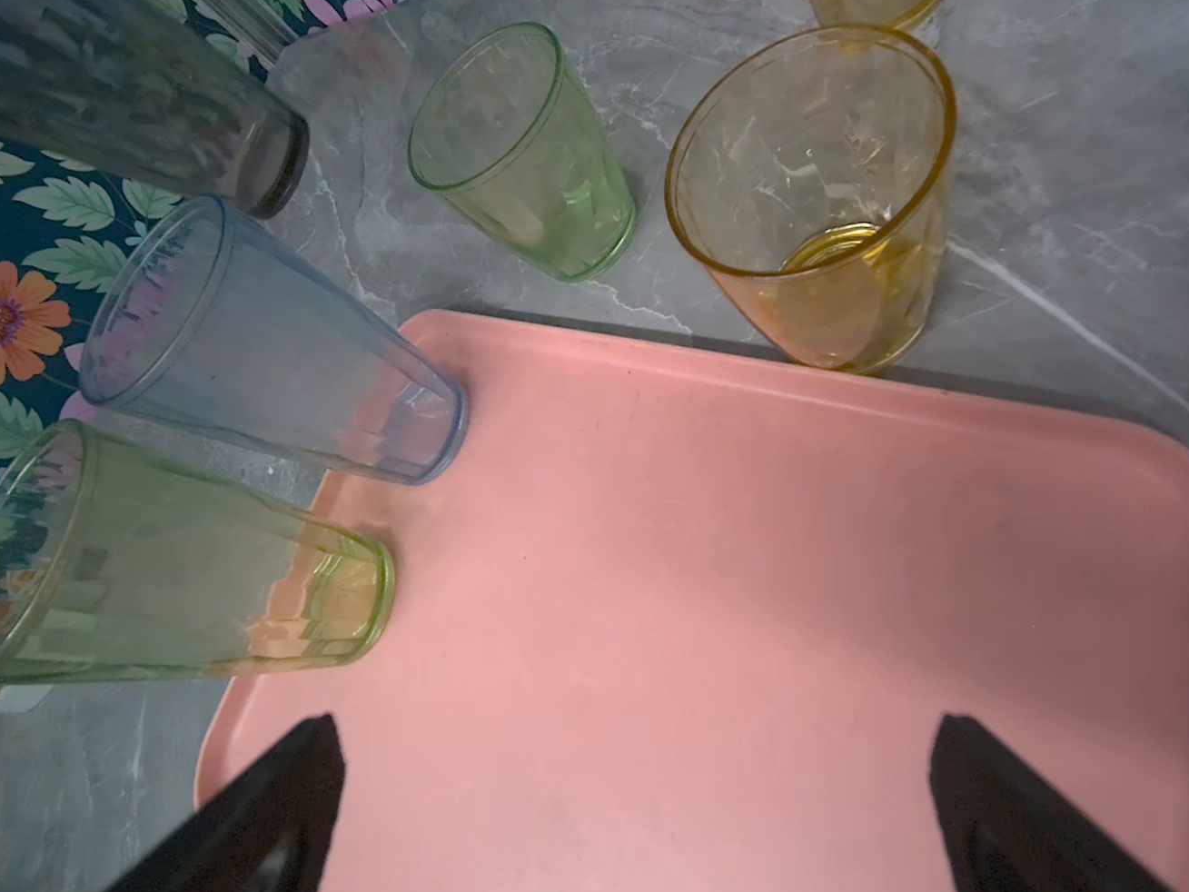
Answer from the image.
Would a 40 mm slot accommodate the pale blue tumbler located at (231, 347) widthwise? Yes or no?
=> No
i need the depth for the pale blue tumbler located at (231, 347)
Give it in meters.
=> Close to 0.215 m.
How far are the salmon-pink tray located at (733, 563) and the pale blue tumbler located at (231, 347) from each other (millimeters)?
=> 196 mm
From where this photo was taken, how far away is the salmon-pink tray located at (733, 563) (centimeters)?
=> Somewhere near 23.2 cm.
